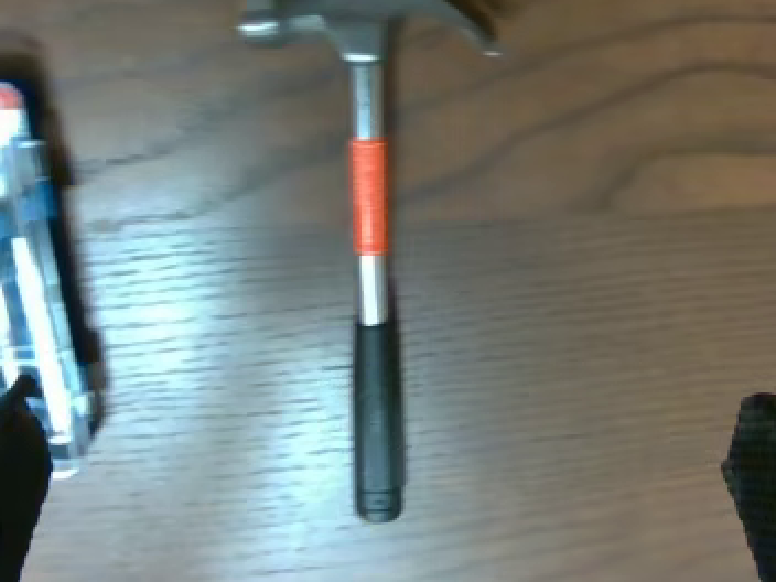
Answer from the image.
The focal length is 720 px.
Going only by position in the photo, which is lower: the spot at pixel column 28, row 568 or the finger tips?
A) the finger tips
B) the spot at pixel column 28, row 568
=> B
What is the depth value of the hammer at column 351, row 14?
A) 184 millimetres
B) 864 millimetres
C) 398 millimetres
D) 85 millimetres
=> A
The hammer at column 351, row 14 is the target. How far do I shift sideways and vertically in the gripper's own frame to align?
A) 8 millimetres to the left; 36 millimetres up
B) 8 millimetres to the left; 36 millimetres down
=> A
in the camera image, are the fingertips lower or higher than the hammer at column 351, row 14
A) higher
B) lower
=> B
